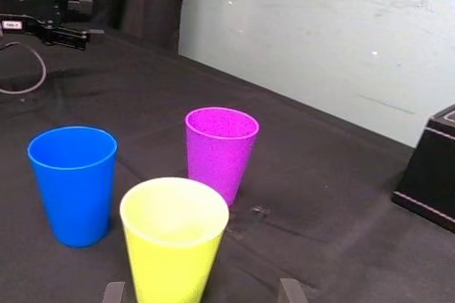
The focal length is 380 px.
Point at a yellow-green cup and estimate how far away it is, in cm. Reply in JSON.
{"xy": [172, 248], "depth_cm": 19.8}
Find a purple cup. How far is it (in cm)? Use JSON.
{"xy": [222, 152], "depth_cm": 31.1}
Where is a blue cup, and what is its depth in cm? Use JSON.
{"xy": [74, 184], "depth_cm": 26.0}
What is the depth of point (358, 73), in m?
0.772
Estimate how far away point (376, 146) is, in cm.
49.1
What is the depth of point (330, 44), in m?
0.799
